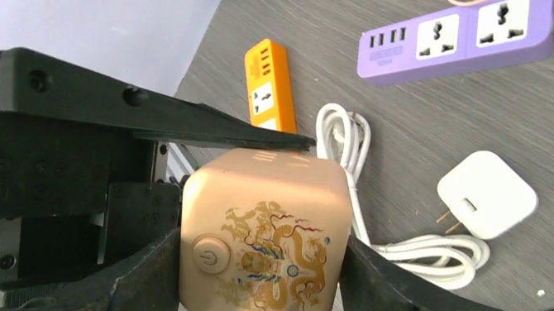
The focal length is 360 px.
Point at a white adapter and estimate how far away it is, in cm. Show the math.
Location: (489, 198)
Endpoints: (458, 165), (514, 224)
Span in the image = sqrt((514 - 458)**2 + (224 - 165)**2) = 81 px
Real span ~ 6.4 cm
Distance = focal length * real span / span in the image = 360 * 6.4 / 81 = 28.4 cm
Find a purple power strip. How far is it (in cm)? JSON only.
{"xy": [494, 35], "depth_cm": 28.5}
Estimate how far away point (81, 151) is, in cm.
14.9
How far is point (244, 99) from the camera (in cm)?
52.6
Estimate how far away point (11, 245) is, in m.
0.14
